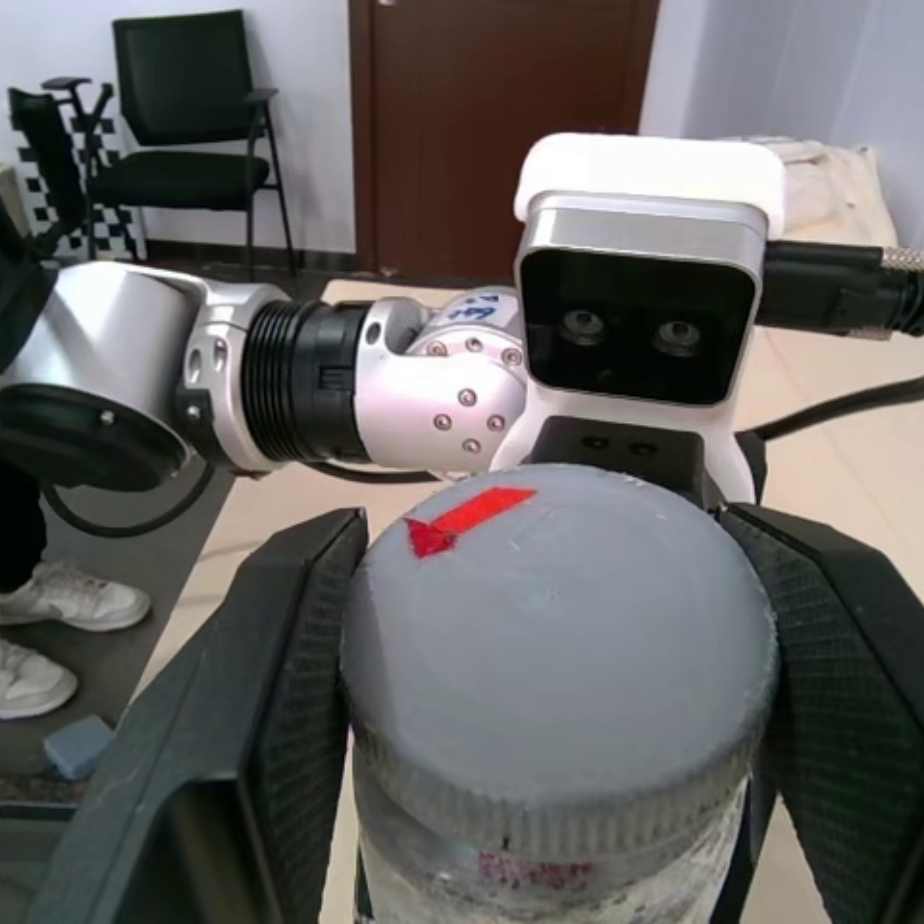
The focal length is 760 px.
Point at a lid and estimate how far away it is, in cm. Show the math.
Pixel: (557, 645)
Opposite edges: (343, 663), (774, 663)
Size in pixels = 774 - 343 = 431 px
Physical size ≈ 4.5 cm
Distance = focal length · physical size / size in pixels = 760 · 4.5 / 431 = 7.9 cm
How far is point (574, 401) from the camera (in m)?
0.162
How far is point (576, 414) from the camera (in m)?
0.166
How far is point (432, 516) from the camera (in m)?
0.094
